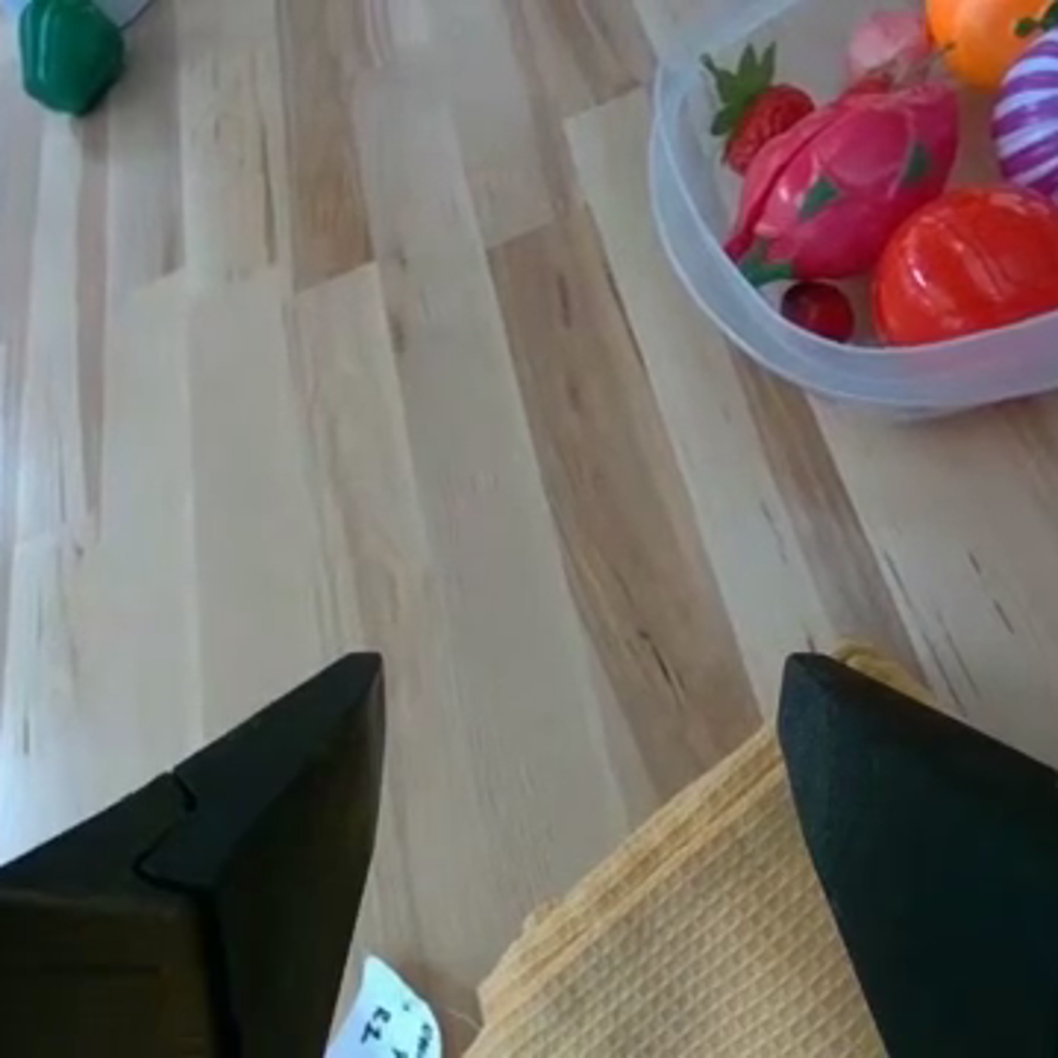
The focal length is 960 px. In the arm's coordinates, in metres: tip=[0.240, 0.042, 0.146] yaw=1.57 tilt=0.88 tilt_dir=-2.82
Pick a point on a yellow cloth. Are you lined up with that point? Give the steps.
Yellow cloth: at (680, 959)
Where the gripper would land if lowered straight down: (757, 857)
Gap right in the picture ≈ -0.020 m
Gap up in the picture ≈ -0.020 m
Picture right, in the arm's axes = (cos(yaw), sin(yaw)) = (cos(1.57), sin(1.57)) = (0.001, 1.000)
Picture up, in the arm's axes = (-sin(yaw), cos(yaw)) = (-1.000, 0.001)
Move = gap right × picture right + gap up × picture up = -0.020 × (0.001, 1.000) + (-0.020) × (-1.000, 0.001) = (0.020, -0.020) m
Target = tip + move = (0.240, 0.042) + (0.020, -0.020) = (0.260, 0.022) m
Length of the move = √(0.020² + (-0.020)²) = 0.028 m
Lined up (within 0.02 m)? 0.028 ≥ 0.02, so no
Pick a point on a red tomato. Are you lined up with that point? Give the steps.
Red tomato: at (983, 265)
Where the gripper would land if lowered straight down: (757, 857)
Gap right in the picture ≈ 0.077 m
Gap up in the picture ≈ 0.149 m
Picture right, in the arm's axes = (cos(yaw), sin(yaw)) = (cos(1.57), sin(1.57)) = (0.001, 1.000)
Picture up, in the arm's axes = (-sin(yaw), cos(yaw)) = (-1.000, 0.001)
Move = gap right × picture right + gap up × picture up = 0.077 × (0.001, 1.000) + 0.149 × (-1.000, 0.001) = (-0.149, 0.077) m
Target = tip + move = (0.240, 0.042) + (-0.149, 0.077) = (0.091, 0.119) m
Length of the move = √((-0.149)² + 0.077²) = 0.168 m
Lined up (within 0.02 m)? 0.168 ≥ 0.02, so no
